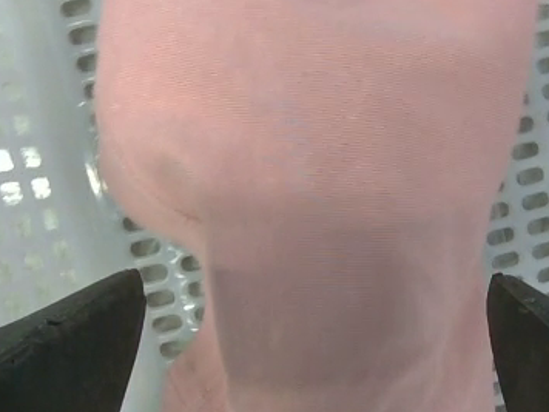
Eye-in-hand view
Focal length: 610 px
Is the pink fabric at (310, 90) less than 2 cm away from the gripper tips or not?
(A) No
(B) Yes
(A)
